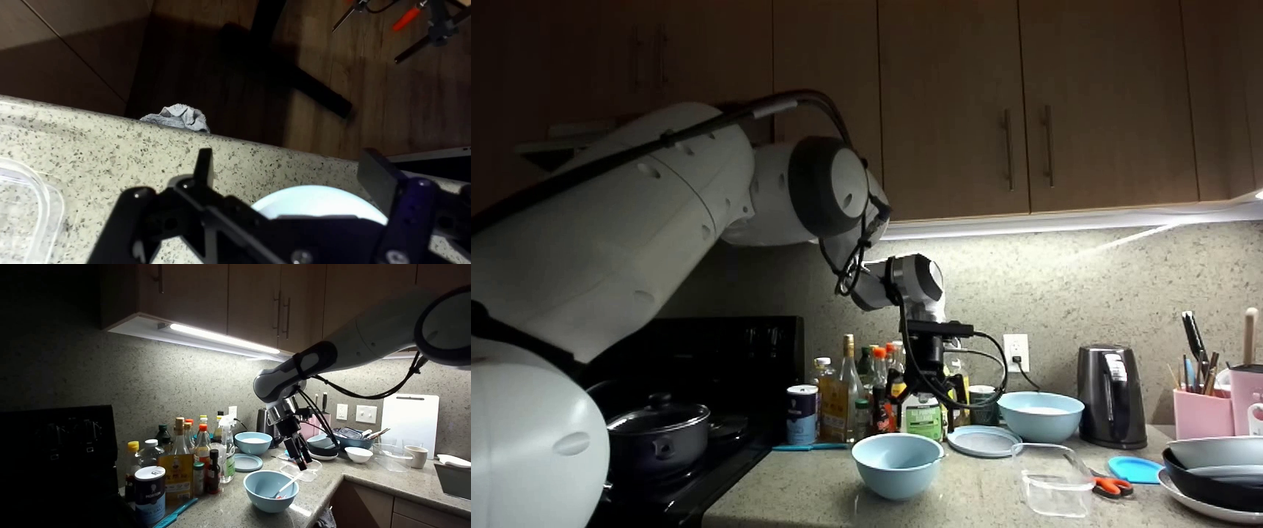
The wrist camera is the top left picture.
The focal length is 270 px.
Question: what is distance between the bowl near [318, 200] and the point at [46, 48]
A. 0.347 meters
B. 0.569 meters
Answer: B

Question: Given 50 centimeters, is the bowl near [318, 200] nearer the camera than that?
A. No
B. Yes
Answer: B

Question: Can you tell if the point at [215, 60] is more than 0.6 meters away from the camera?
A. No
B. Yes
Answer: B

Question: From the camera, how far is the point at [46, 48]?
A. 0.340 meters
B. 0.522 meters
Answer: B

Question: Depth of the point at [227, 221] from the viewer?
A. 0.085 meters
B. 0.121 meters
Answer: A

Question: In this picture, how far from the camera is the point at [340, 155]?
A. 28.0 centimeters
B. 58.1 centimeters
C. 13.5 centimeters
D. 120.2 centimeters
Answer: D

